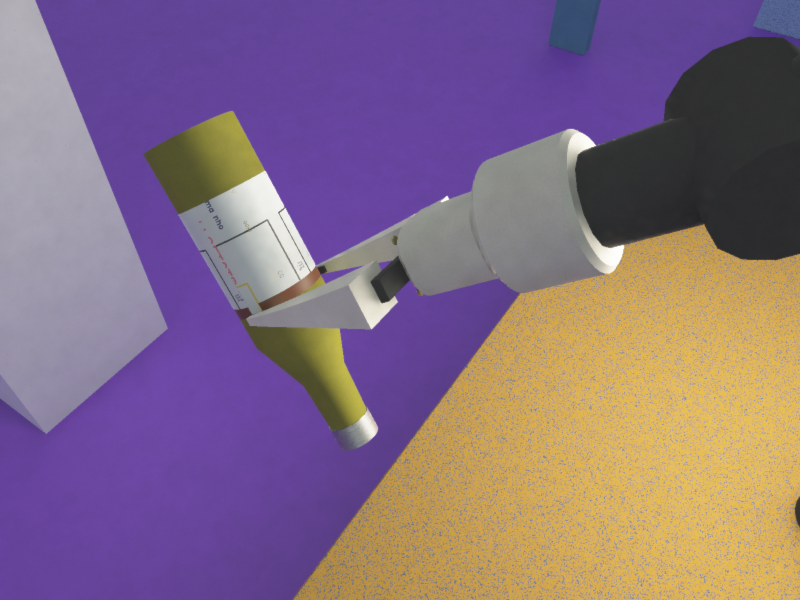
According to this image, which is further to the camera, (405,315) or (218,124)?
(405,315)

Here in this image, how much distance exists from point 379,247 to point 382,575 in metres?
0.400

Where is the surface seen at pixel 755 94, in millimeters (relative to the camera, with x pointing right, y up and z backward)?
(132, 77, -250)

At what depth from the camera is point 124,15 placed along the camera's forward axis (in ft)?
8.943

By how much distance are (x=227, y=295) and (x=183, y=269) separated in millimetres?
1460

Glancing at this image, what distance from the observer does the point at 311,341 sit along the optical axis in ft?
1.393

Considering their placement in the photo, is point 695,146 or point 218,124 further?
point 218,124

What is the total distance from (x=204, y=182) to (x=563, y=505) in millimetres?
532

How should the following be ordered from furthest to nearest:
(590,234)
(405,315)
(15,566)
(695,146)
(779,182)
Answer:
(405,315), (15,566), (590,234), (695,146), (779,182)

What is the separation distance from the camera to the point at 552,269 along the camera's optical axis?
0.307 m

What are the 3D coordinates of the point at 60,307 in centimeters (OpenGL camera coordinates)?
(-68.2, -1.5, -135.1)

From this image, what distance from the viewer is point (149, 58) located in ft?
8.232

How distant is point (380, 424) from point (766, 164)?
1312 millimetres

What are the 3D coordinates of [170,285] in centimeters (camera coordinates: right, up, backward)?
(-60.2, 3.8, -176.4)

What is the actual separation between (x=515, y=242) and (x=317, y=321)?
117mm

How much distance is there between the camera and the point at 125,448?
1.452 m

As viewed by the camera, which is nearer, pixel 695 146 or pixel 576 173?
pixel 695 146

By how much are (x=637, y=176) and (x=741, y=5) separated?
3118 mm

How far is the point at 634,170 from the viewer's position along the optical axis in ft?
0.918

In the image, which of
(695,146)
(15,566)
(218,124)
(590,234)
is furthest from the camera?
(15,566)

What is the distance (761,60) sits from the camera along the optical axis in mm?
260

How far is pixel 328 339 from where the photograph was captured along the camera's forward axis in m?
0.433

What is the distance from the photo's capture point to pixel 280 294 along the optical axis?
41.1 cm
